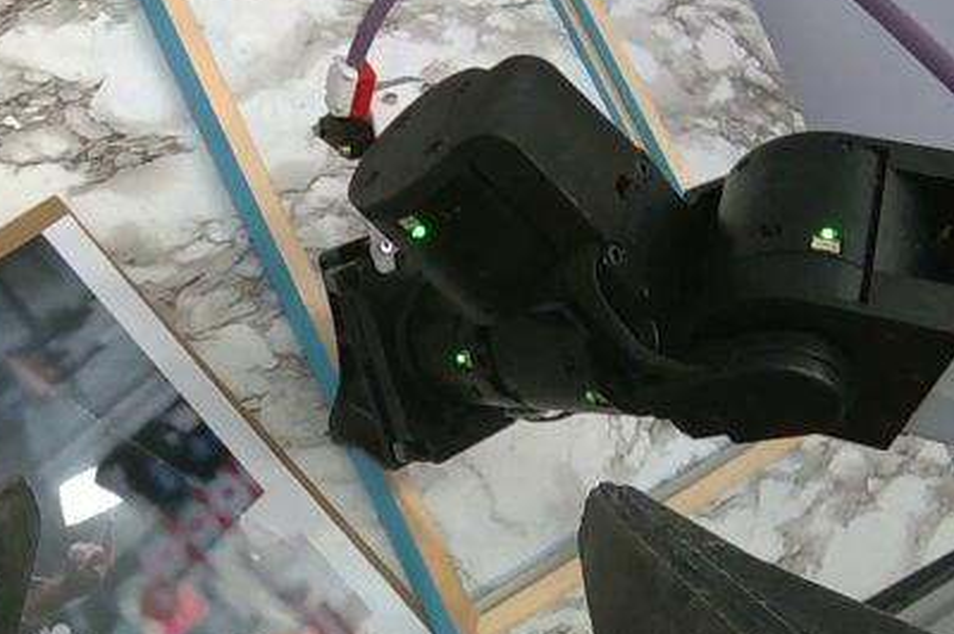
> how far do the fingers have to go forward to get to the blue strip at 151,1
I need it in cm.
Around 41 centimeters
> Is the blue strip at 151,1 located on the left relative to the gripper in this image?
Yep
